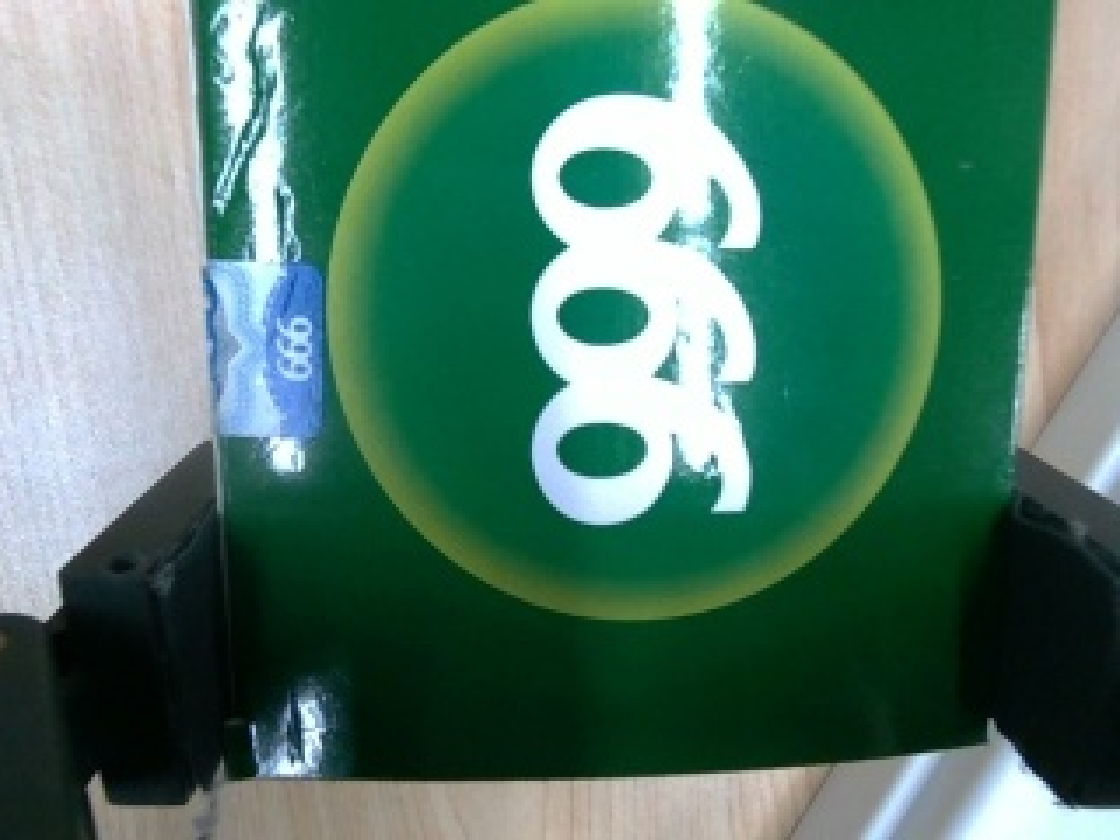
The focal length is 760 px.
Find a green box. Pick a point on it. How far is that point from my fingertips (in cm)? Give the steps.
Where the fingertips would meet: pixel (594, 463), depth ~ 11.2 cm
Green box: pixel (621, 232), depth ~ 5.6 cm
Ahead = object depth - fingertip depth = 5.6 - 11.2 = -5.6 cm
Right of the fingertips ~ -0.2 cm
Down from the fingertips ~ -2.0 cm
Total distance = sqrt(ahead**2 + right**2 + down**2) = sqrt((-5.6)**2 + (-0.2)**2 + (-2.0)**2) = 5.9 cm
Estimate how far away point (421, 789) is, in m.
0.153
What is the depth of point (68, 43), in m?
0.129
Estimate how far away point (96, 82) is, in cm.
13.0
